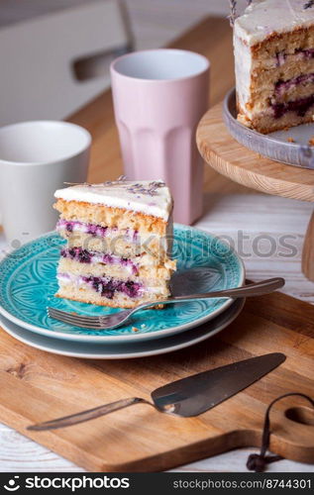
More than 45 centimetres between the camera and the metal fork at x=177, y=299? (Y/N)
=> Y.
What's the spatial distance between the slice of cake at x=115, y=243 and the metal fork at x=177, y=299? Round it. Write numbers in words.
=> Eight centimetres.
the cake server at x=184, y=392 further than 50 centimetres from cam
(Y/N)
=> Y.
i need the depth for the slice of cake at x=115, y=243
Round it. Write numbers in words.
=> One hundred six centimetres.
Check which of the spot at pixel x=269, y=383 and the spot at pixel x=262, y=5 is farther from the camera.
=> The spot at pixel x=262, y=5.
